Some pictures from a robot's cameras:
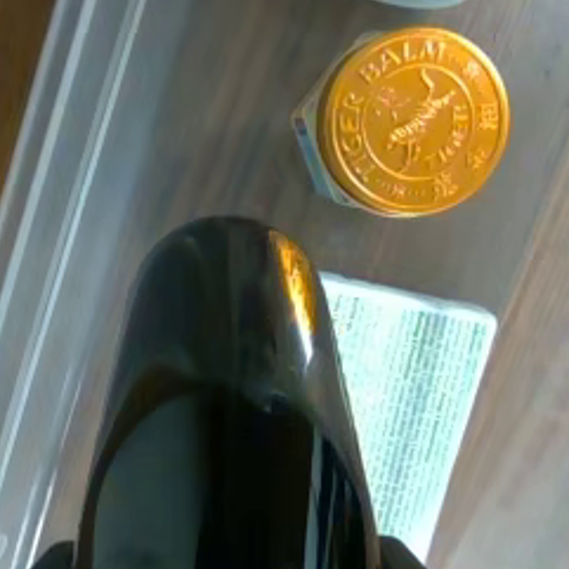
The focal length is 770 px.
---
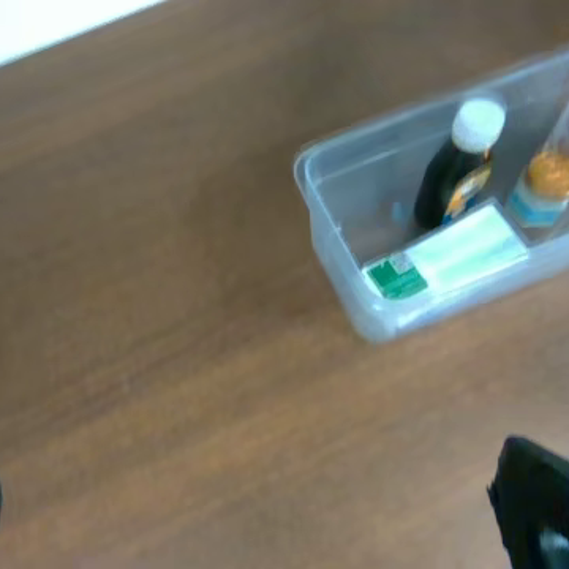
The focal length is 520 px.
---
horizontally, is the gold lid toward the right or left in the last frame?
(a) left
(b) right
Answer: b
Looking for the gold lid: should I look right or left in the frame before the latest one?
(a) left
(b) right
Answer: b
